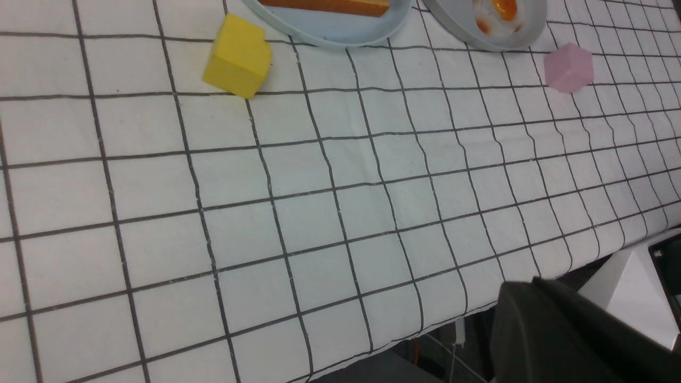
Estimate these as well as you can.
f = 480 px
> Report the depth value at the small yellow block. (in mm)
Roughly 299 millimeters from the viewpoint.
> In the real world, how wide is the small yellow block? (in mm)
Approximately 36 millimeters.
